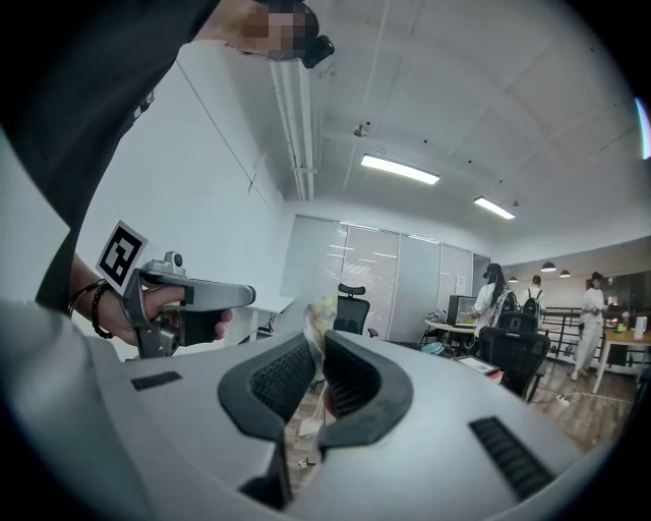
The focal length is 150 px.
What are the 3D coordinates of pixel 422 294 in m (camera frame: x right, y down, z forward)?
(2.087, 0.792, 2.864)

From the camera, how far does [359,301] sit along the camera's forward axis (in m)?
1.967

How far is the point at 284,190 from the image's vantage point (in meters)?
2.940

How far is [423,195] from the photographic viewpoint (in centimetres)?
318.9

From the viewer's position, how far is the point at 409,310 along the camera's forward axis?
2.810 meters

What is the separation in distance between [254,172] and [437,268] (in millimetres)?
3849

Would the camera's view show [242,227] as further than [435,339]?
No

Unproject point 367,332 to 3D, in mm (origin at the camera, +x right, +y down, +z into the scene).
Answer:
(856, 1450, 2732)

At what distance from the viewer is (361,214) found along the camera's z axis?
3.114m

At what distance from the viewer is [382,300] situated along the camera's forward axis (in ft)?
9.347

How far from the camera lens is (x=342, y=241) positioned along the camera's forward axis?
3.025 metres

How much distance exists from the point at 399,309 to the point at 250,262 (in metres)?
2.824

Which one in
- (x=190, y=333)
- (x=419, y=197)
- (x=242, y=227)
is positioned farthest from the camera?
(x=419, y=197)

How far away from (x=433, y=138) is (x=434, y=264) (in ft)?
8.208

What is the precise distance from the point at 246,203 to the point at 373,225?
2.414 meters

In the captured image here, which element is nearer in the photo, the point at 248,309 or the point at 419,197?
the point at 248,309

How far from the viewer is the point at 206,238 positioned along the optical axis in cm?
112.8

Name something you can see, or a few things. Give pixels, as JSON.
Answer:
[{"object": "pale crumpled paper tea bag", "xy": [318, 312]}]
